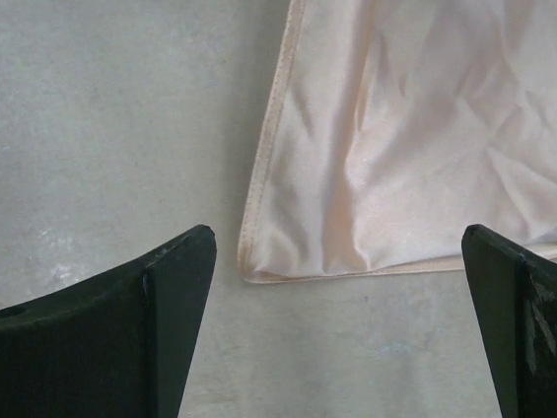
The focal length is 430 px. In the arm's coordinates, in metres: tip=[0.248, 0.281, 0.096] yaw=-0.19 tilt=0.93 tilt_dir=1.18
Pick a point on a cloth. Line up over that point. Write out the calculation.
Cloth: pixel (438, 126)
Where the gripper would land: (297, 217)
Gap right in the picture ≈ 0.086 m
Gap up in the picture ≈ 0.053 m
Picture right, in the arm's axes = (cos(yaw), sin(yaw)) = (cos(-0.19), sin(-0.19)) = (0.982, -0.189)
Picture up, in the arm's axes = (-sin(yaw), cos(yaw)) = (0.189, 0.982)
Move = gap right * picture right + gap up * picture up = 0.086 * (0.982, -0.189) + 0.053 * (0.189, 0.982) = (0.094, 0.036) m
Goal = tip + move = (0.248, 0.281) + (0.094, 0.036) = (0.342, 0.317) m
Length of the move = sqrt(0.094^2 + 0.036^2) = 0.101 m
Lined up before the move (within 0.02 m)? 0.101 >= 0.02, so no
